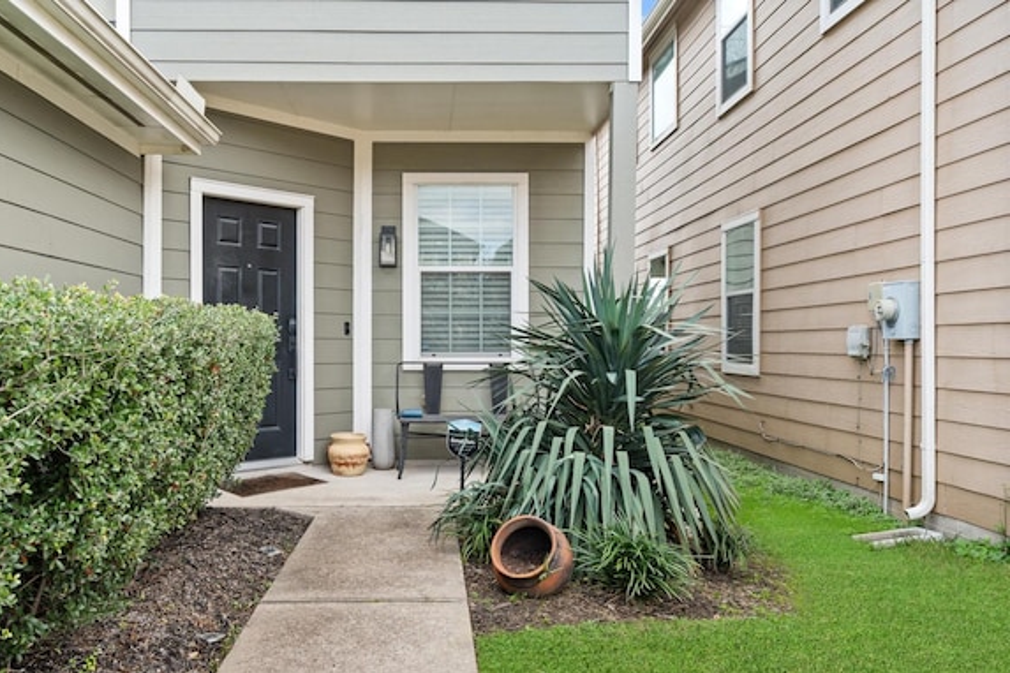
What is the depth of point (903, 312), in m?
4.156
